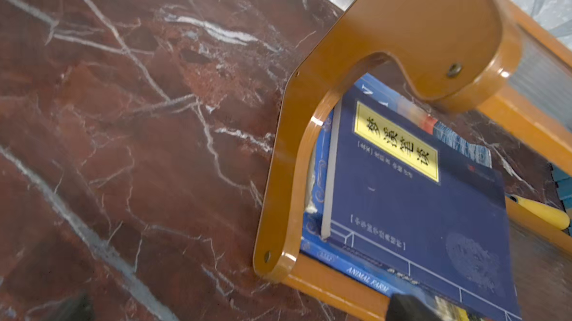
**Which direction, left or right, would you tug the dark blue book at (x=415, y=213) to get it nearer the middle of the image?**
left

**Suppose a hand presses on the camera-view right side of the dark blue book and shoves it sideways; will the dark blue book go away from the gripper or toward the gripper?**
toward the gripper

